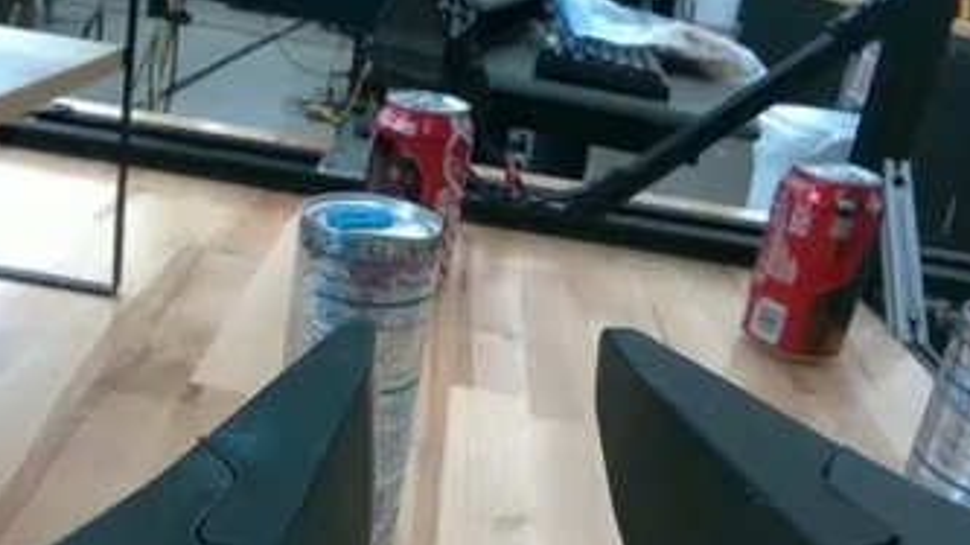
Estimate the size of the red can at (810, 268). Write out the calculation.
True size ≈ 12.8 cm
Edge pixels: (785, 355), (840, 165)
Apparent size = √((840 − 785)² + (355 − 165)²) = 198 px
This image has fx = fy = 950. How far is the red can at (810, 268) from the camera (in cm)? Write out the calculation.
Distance = focal length × true size ÷ apparent size = 950 × 12.8 ÷ 198 = 61.4 cm
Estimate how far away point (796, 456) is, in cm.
7.3
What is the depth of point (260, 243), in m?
0.66
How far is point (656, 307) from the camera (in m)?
0.66
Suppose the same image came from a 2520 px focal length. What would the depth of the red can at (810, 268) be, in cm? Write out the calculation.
Distance = focal length × true size ÷ apparent size = 2520 × 12.8 ÷ 198 = 162.9 cm
